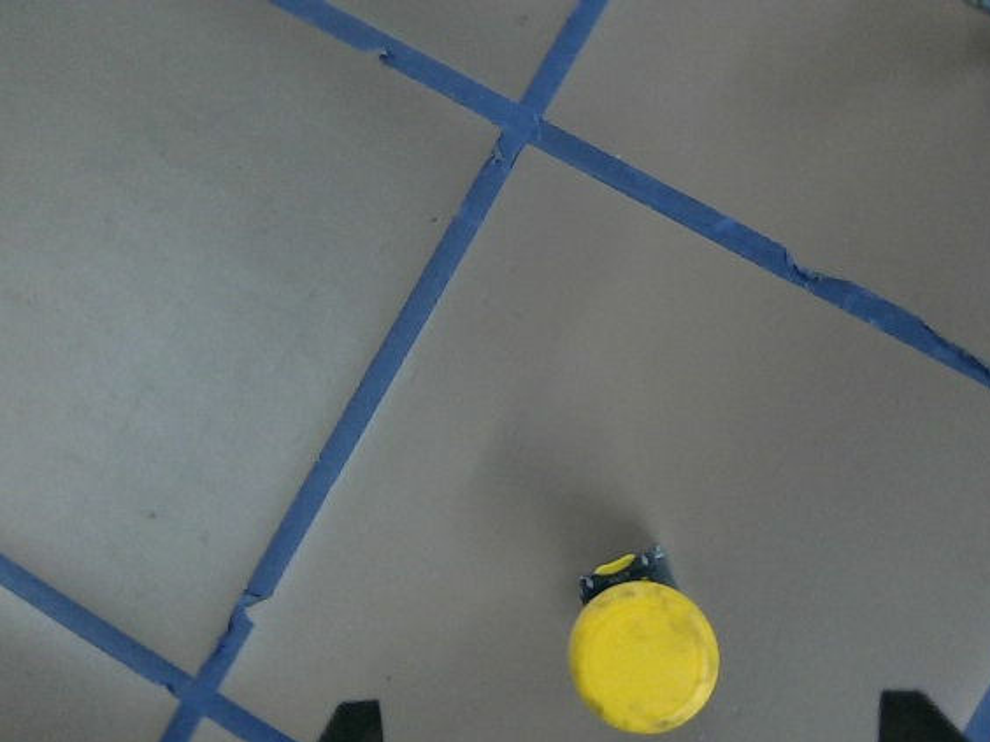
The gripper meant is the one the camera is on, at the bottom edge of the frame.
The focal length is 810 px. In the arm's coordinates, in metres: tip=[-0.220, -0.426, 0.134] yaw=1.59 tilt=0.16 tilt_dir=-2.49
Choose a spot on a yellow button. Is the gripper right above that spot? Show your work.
Yellow button: pixel (641, 641)
Where the gripper would land: (632, 646)
Error right in the image ≈ 0.003 m
Error up in the image ≈ 0.002 m
Image right, in the arm's axes = (cos(yaw), sin(yaw)) = (cos(1.59), sin(1.59)) = (-0.019, 1.000)
Image up, in the arm's axes = (-sin(yaw), cos(yaw)) = (-1.000, -0.019)
Move = error right * image right + error up * image up = 0.003 * (-0.019, 1.000) + 0.002 * (-1.000, -0.019) = (-0.002, 0.003) m
Goal = tip + move = (-0.220, -0.426) + (-0.002, 0.003) = (-0.222, -0.423) m
Length of the move = sqrt((-0.002)^2 + 0.003^2) = 0.004 m
Lined up (within 0.02 m)? 0.004 < 0.02, so yes
